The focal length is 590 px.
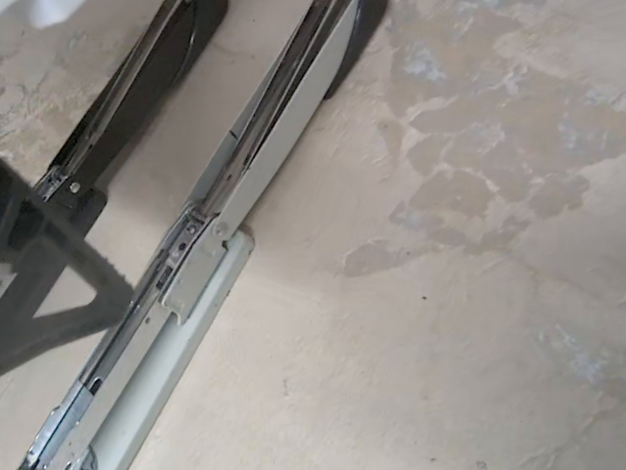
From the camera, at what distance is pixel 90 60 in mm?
392

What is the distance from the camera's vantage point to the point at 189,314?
26.7 cm

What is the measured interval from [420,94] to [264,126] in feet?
0.231

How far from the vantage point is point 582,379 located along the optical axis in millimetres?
214

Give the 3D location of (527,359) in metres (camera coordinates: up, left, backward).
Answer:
(-0.040, -0.071, -0.222)

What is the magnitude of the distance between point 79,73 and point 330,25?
8.09 inches

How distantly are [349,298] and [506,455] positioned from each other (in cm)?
7.8

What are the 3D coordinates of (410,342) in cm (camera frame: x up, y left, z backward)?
(-3.9, -3.5, -23.8)

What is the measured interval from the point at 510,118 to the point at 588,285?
0.071 metres

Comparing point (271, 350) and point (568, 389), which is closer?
point (568, 389)

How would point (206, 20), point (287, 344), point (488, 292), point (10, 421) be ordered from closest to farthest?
1. point (488, 292)
2. point (287, 344)
3. point (10, 421)
4. point (206, 20)

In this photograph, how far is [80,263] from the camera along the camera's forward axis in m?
0.178

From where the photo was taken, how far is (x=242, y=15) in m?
0.347

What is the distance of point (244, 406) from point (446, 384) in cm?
8.3

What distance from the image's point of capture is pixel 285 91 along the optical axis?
10.71 inches

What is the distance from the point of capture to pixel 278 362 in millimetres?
254

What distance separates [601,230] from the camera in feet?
0.755

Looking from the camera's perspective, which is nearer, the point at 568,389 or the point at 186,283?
the point at 568,389

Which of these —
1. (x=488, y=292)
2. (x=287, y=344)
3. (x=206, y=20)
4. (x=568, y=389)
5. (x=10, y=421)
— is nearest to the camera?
(x=568, y=389)

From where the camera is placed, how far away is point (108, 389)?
24.5 centimetres

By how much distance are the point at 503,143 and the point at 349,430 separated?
0.123m

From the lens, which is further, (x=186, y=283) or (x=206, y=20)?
(x=206, y=20)

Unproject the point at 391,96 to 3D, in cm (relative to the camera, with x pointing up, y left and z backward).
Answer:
(6.0, -3.3, -28.4)
